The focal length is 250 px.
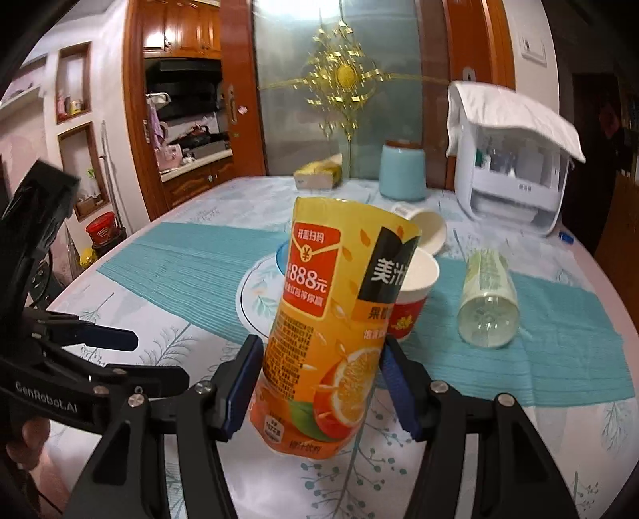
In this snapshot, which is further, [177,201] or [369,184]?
[177,201]

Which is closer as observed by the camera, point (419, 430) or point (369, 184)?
point (419, 430)

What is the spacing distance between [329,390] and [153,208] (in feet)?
4.69

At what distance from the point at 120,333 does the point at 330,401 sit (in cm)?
18.3

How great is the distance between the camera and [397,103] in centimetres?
53.3

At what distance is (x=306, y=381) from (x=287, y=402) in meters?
0.01

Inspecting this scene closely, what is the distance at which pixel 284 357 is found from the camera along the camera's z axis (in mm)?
96

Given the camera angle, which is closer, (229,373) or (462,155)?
(229,373)

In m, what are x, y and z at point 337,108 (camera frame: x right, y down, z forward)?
(0.049, -0.484, 0.589)

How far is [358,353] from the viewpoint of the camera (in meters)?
0.10

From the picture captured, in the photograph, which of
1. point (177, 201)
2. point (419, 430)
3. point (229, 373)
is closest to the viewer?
point (419, 430)

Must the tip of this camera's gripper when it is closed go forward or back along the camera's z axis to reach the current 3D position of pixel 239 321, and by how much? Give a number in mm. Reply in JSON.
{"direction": "forward", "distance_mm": 118}

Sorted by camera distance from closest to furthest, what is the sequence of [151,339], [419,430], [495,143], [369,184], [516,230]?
[419,430] → [151,339] → [495,143] → [516,230] → [369,184]

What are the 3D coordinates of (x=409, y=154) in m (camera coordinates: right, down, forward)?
(0.187, -0.253, 0.443)

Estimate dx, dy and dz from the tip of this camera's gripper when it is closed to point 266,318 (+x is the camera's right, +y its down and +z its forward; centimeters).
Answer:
(-5.8, 0.9, 12.1)

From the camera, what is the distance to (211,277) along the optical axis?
0.32 meters

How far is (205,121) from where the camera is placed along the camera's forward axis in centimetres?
145.0

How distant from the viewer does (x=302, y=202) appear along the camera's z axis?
9.8 cm

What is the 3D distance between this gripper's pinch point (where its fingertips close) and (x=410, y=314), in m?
0.09

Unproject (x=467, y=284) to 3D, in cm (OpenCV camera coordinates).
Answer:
(14.5, 0.9, 21.0)

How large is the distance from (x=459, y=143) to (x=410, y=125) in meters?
0.20

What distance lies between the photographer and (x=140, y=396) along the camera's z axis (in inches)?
2.48

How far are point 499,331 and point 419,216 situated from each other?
18.0cm

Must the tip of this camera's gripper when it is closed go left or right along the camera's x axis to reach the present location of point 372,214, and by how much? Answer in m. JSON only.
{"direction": "right", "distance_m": 0.018}

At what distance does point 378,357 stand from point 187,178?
5.308 ft

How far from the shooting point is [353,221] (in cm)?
8.6

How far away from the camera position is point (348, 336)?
0.09m
